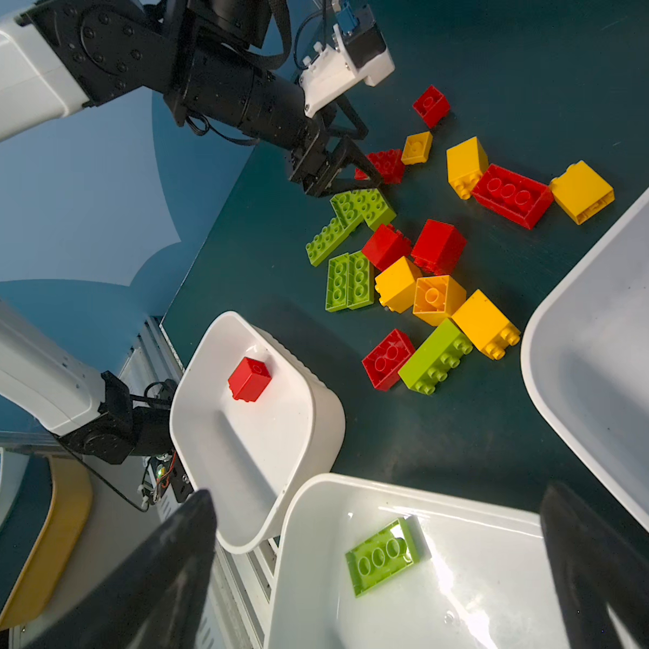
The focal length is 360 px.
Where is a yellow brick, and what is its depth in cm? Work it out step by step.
Location: (582, 192)
Endpoints: (566, 172), (597, 211)
Span in pixels = √((597 - 566)² + (211 - 172)²) = 50 px
Real span ≈ 4.0 cm
Distance = focal length × real span / span in pixels = 360 × 4.0 / 50 = 28.8 cm
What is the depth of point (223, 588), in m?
0.401
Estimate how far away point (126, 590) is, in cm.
6.4
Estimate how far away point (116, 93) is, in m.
0.277
